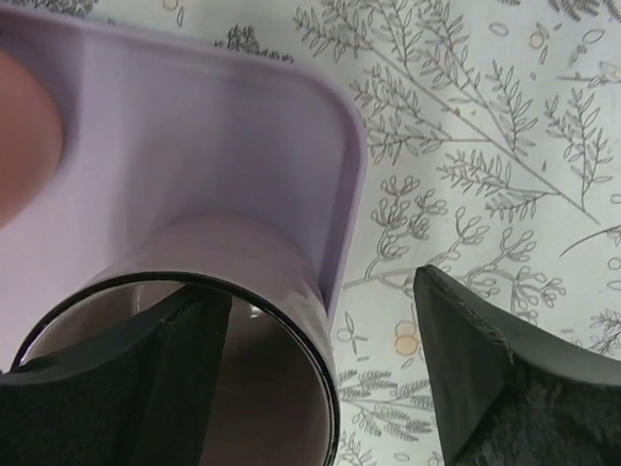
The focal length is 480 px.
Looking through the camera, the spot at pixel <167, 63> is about 19 cm away.
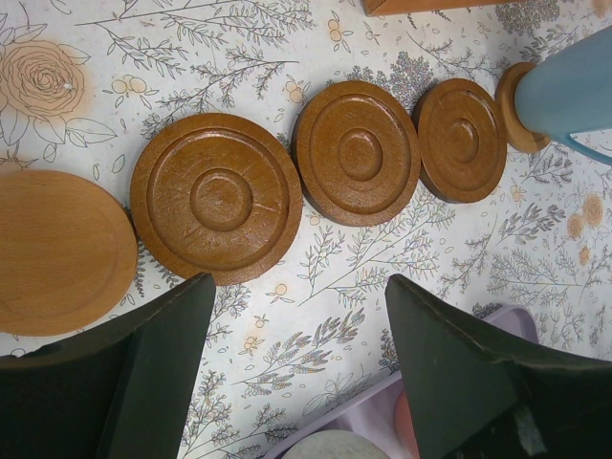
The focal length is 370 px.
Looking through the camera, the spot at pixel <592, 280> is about 43 cm away.
